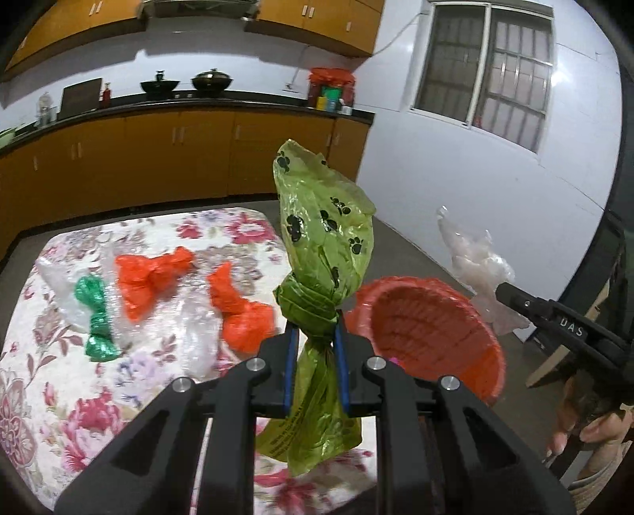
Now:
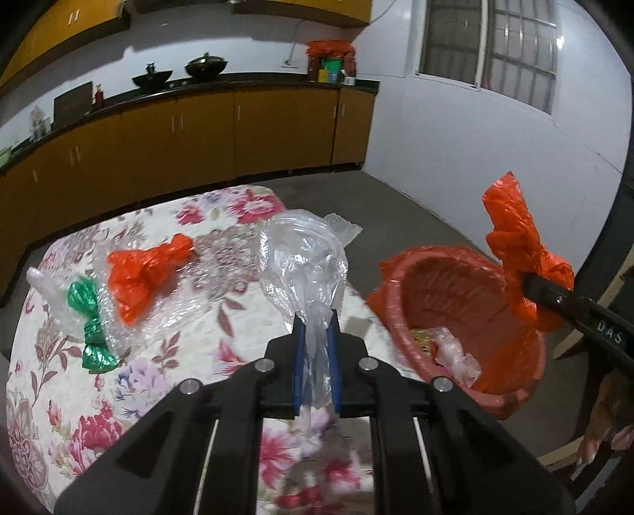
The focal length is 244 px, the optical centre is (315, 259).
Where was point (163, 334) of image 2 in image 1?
[163, 333]
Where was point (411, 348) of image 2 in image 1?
hidden
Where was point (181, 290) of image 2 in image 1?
[180, 297]
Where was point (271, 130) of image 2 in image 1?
[266, 153]
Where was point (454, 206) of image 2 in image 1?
[436, 239]
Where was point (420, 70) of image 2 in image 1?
[415, 105]
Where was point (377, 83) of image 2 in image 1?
[373, 115]
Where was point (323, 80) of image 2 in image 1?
[321, 107]
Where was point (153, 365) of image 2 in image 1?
[152, 358]
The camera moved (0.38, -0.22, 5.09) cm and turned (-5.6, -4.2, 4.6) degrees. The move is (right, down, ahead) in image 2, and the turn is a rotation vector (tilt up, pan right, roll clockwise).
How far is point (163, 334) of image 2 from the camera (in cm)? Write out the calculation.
Same point in image 1: (163, 333)
Lens distortion: too large to triangulate
Depth by eye ~ 21.7 cm
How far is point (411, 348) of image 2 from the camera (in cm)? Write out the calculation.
Same point in image 1: hidden, so can't triangulate
Depth by eye ~ 23.0 cm
